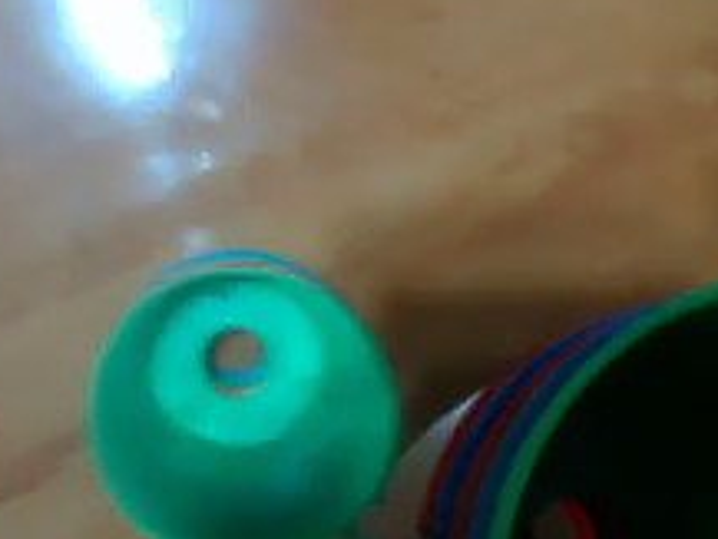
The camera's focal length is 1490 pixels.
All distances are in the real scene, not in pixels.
**distance from the spot at pixel (329, 474) to the spot at pixel (670, 216)? Tell me briefly.**
About 6.6 inches.

**Depth check: which is nearer the camera, the spot at pixel (329, 474) or the spot at pixel (157, 216)? Answer in a sentence.**
The spot at pixel (329, 474) is closer to the camera.

**What's the camera depth reading for the spot at pixel (1, 97)? Answer in a sentence.**
It's about 19.5 inches away.

**how far away is the spot at pixel (603, 87) from the spot at pixel (421, 203)
Tell me briefly.**
Around 2.8 inches, point to point.

**Guess how far the spot at pixel (421, 203) is from the lens. Tell me briefly.**
Maybe 20.2 inches.

**Can you tell how far the spot at pixel (603, 87) is from the camera? Tell me briefly.**
Maybe 20.2 inches.

**What's the depth of the spot at pixel (670, 216) in this frame? Tell me briefly.**
Looks like 20.5 inches.

